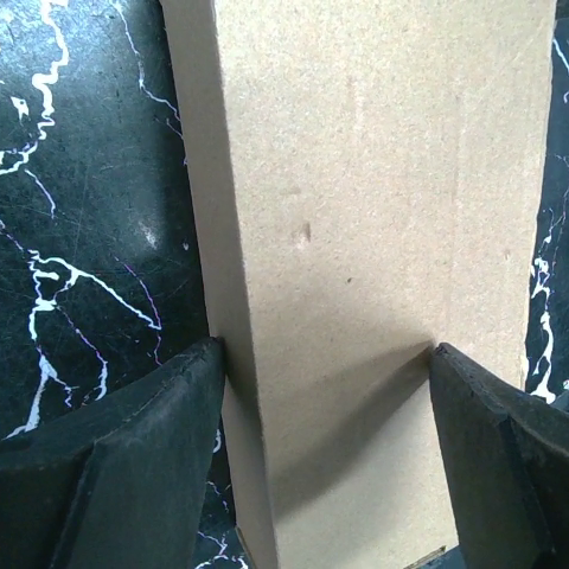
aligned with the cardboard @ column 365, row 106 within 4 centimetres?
No

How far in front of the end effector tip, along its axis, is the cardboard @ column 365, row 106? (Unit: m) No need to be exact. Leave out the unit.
0.02

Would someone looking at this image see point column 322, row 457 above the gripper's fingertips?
No

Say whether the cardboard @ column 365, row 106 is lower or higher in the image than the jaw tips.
Higher

